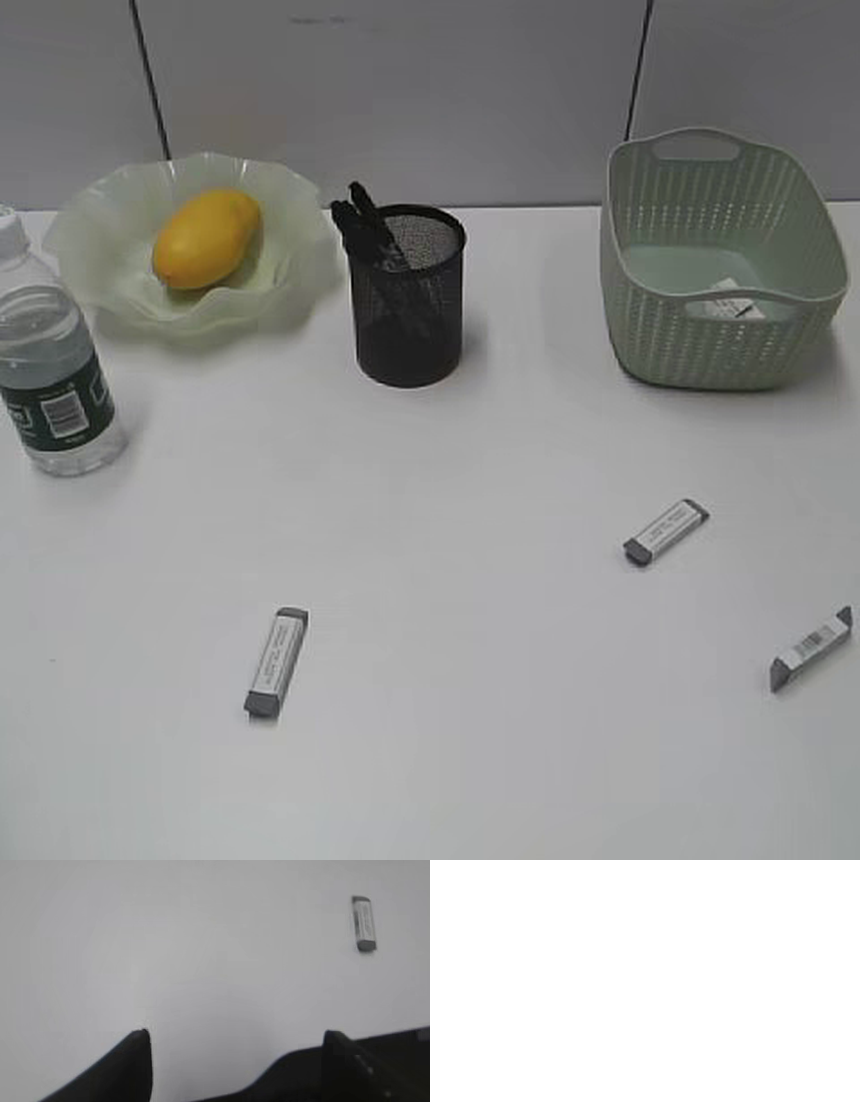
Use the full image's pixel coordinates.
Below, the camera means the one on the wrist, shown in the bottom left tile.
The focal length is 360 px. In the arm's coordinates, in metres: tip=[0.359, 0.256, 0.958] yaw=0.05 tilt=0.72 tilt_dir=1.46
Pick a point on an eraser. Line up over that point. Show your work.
Eraser: at (364, 923)
Where the gripper would land: (199, 1079)
Error right in the picture: about 0.161 m
Error up in the picture: about 0.149 m
Picture right, in the arm's axes = (cos(yaw), sin(yaw)) = (cos(0.05), sin(0.05)) = (0.999, 0.050)
Picture up, in the arm's axes = (-sin(yaw), cos(yaw)) = (-0.050, 0.999)
Move = error right * picture right + error up * picture up = 0.161 * (0.999, 0.050) + 0.149 * (-0.050, 0.999) = (0.153, 0.157) m
Target = tip + move = (0.359, 0.256) + (0.153, 0.157) = (0.512, 0.413) m
Length of the move = sqrt(0.153^2 + 0.157^2) = 0.219 m
Lined up before the move (within 0.02 m)? 0.219 >= 0.02, so no
